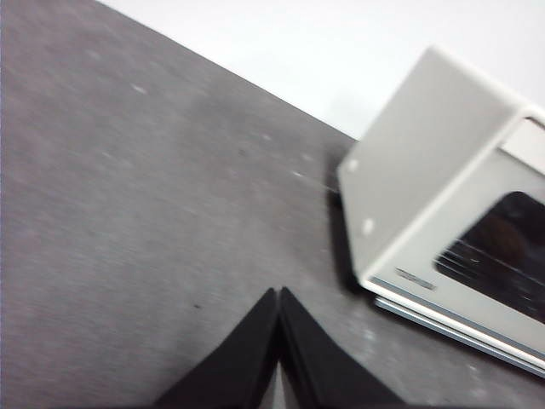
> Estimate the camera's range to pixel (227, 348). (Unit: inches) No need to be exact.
Around 3 in
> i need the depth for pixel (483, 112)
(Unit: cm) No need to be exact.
Around 28 cm
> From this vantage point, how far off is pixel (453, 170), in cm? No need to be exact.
Around 28 cm
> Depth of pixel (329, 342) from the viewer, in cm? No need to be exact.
Around 8 cm
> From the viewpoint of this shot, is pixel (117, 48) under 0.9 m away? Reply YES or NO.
YES
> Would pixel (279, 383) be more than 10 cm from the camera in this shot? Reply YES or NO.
YES
